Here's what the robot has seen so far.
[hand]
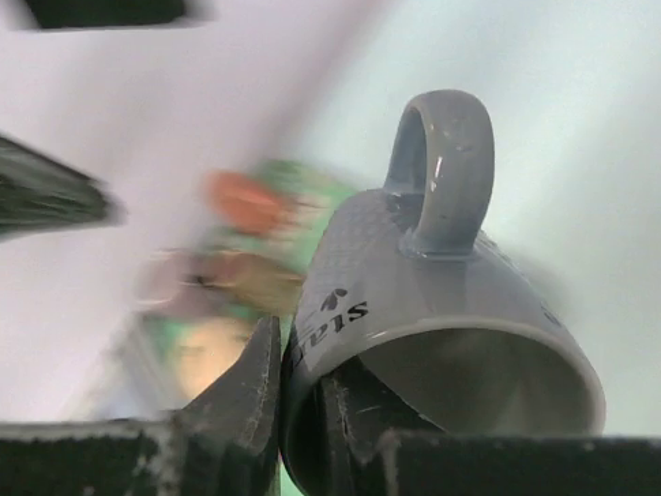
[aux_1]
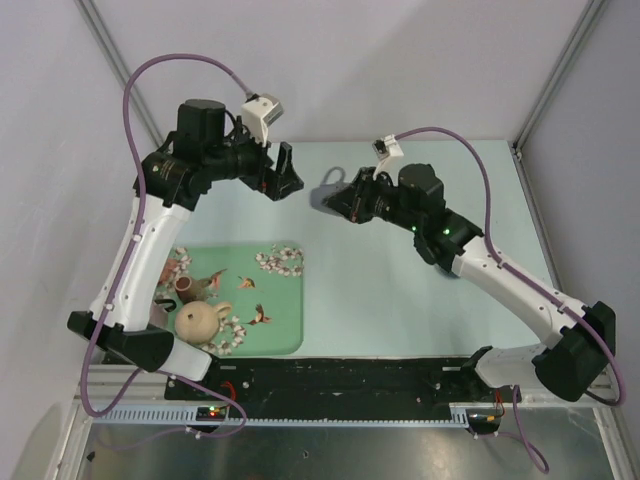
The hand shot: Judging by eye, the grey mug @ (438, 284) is 4.1 in from the camera.
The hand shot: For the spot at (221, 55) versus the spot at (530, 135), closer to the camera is the spot at (530, 135).
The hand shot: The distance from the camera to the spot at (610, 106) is 18.4 in.
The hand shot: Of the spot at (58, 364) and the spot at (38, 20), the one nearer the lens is the spot at (38, 20).
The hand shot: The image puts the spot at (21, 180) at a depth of 5.2 in.
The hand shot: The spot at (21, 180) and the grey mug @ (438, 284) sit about 4.2 in from each other.
